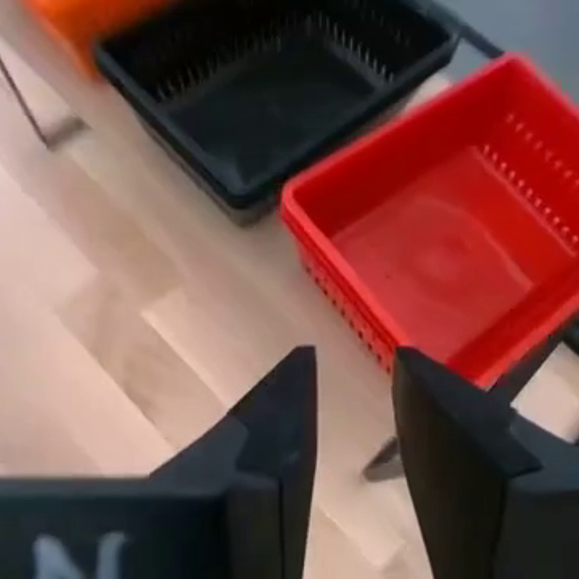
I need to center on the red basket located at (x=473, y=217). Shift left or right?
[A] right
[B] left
A
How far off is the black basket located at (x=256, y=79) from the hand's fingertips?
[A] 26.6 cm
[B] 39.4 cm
A
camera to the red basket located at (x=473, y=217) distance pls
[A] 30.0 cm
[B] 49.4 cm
A
